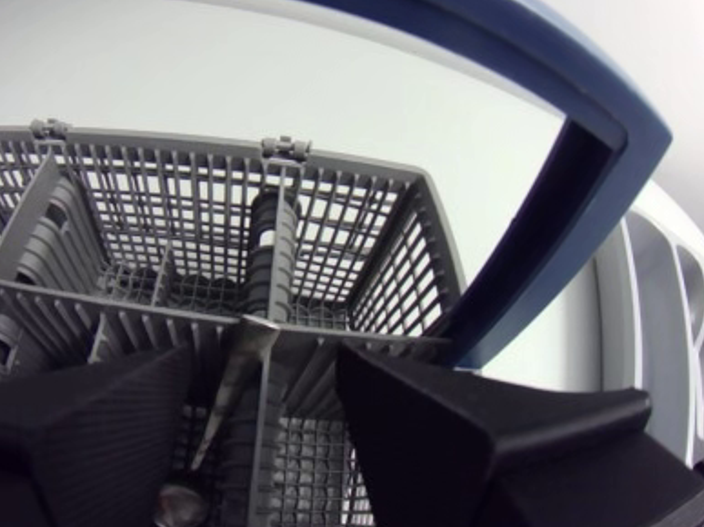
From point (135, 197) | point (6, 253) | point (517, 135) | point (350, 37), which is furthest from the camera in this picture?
point (350, 37)

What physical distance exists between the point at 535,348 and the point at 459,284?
18.0 centimetres

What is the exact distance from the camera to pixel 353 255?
0.23 meters

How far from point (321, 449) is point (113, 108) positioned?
1.079 ft

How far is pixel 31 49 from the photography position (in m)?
0.34

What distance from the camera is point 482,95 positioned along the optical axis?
474 mm

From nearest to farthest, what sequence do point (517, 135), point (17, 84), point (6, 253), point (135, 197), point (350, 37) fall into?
point (6, 253), point (135, 197), point (17, 84), point (517, 135), point (350, 37)

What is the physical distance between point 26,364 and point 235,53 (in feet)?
1.26

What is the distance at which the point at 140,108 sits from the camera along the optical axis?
1.037 ft

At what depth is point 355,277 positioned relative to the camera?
0.26 metres

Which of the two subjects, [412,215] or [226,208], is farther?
[226,208]

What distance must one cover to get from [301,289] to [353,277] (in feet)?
0.12

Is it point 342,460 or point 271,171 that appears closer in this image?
point 271,171

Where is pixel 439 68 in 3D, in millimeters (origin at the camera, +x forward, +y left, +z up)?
(488, -123, 248)

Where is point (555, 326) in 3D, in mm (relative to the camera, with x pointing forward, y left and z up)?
(296, -162, -49)

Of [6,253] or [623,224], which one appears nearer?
[6,253]

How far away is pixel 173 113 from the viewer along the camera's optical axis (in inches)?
12.61

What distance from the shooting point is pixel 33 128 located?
0.13 meters

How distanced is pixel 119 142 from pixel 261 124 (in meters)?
0.20

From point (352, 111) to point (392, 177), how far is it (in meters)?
0.24

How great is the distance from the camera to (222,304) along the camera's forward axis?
23.6 cm

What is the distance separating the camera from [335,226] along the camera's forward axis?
216 mm

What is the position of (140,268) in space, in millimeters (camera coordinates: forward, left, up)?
(228, 127, -4)
